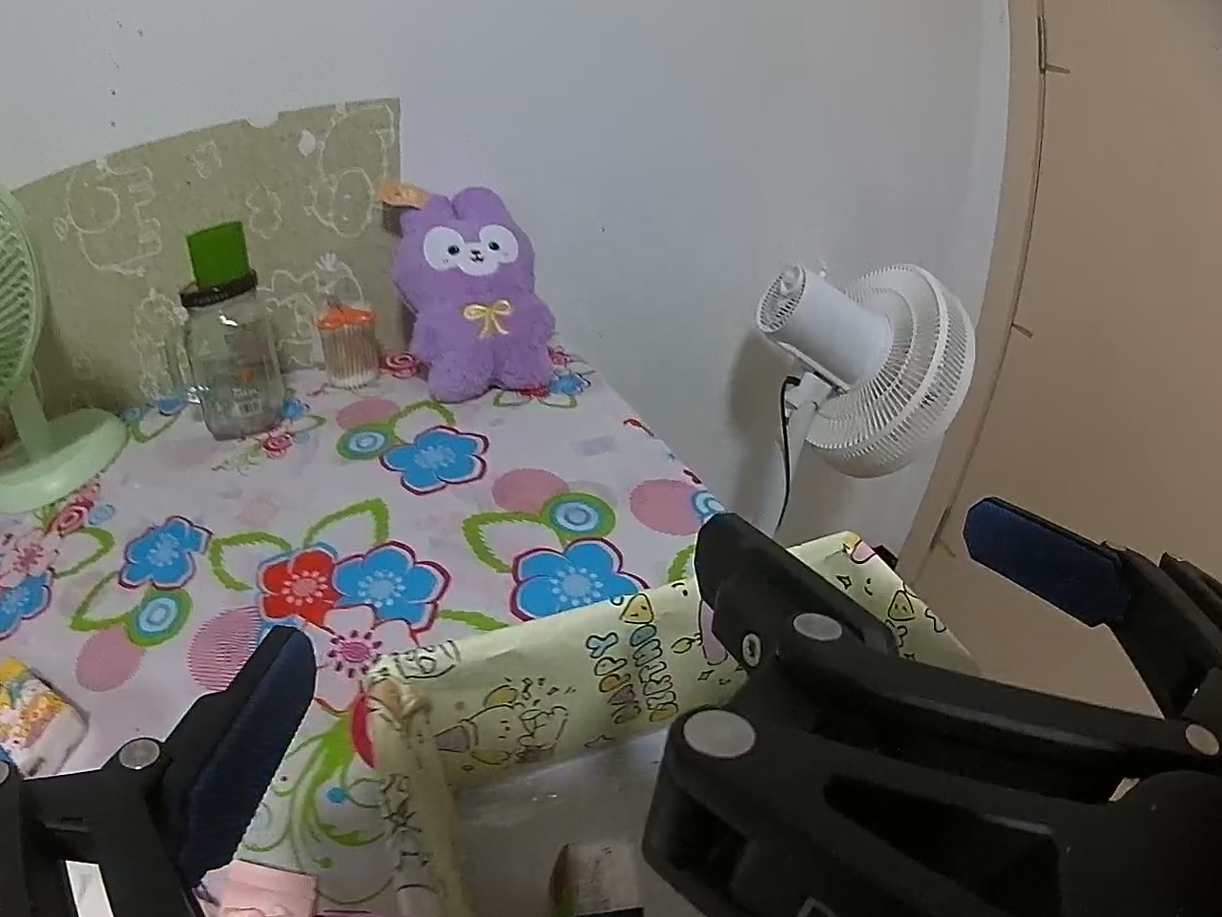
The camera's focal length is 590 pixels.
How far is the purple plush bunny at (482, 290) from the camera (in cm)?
55.2
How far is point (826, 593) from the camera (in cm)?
8.2
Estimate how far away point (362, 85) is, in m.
0.475
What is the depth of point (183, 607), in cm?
31.3
